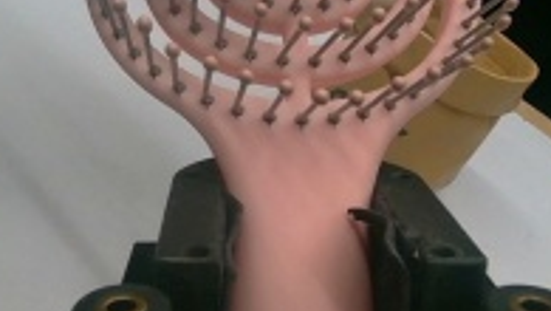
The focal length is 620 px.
Query: Check whether the distance from the camera to the brush handle at pixel (298, 298) exceeds 40 mm.
Result: Yep.
Query: Quick one: the spot at (298, 72) nearer the lens than the spot at (80, 60)?
Result: Yep.
Query: From the brush handle at pixel (298, 298), how far is the spot at (357, 207) in mm?
Result: About 16 mm.
Query: Is the spot at (94, 216) nearer to the camera than the spot at (86, 97), or the other way round?
Result: Closer: the spot at (94, 216)
Query: what depth is the spot at (269, 301) at
(in mm)
Result: That's 85 mm.
